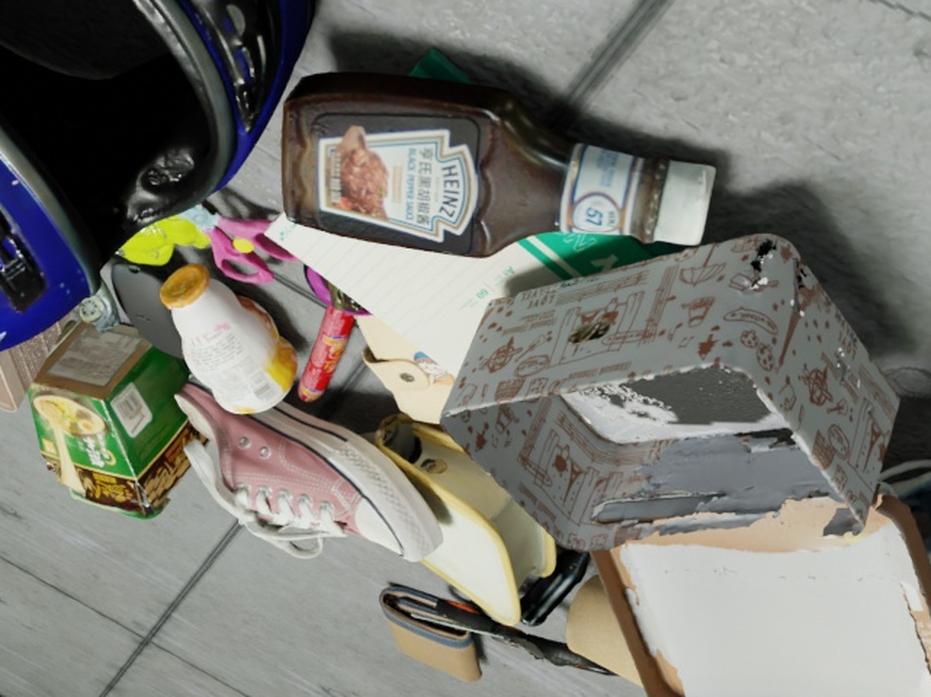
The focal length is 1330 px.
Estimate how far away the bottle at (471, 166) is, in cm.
61.5
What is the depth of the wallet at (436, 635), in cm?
121.6
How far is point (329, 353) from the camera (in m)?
0.863
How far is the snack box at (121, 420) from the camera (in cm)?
100.8
